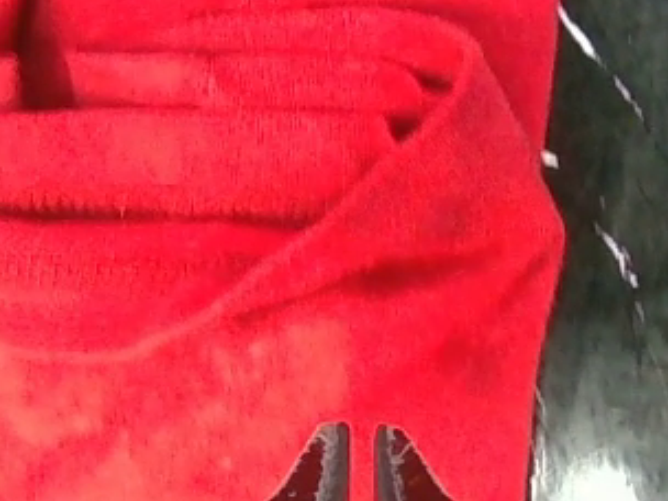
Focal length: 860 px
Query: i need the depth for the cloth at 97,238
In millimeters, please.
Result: 193
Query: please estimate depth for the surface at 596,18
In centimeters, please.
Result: 16.6
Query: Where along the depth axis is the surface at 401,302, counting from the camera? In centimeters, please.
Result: 17.3
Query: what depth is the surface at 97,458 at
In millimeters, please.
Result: 205
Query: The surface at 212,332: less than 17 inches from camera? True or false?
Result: true
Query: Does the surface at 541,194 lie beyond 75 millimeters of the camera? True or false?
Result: true
